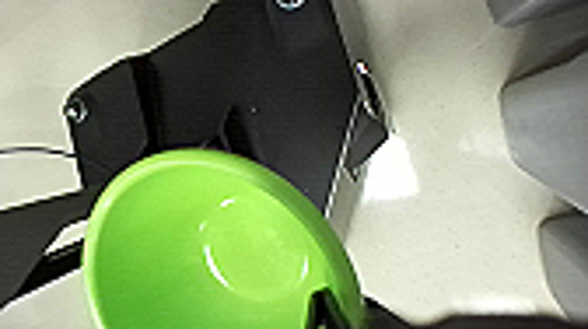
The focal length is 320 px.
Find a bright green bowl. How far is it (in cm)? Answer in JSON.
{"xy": [218, 250], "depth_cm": 17.7}
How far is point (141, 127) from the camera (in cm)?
62.6
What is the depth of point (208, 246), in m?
0.177
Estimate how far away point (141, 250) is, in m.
0.157
